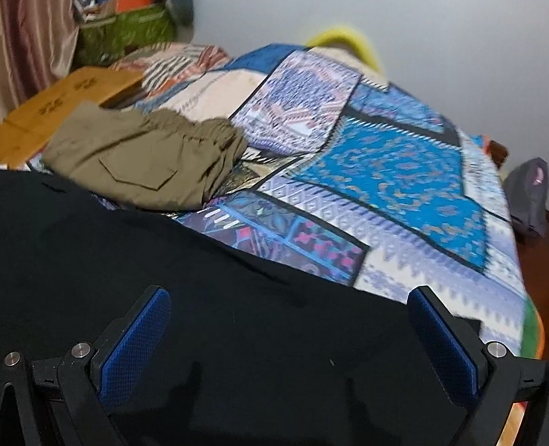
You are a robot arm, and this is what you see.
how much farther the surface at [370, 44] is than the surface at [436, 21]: 22.7 cm
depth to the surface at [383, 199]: 30.6 cm
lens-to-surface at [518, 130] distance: 102.7 cm
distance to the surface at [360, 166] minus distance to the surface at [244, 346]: 19.7 cm
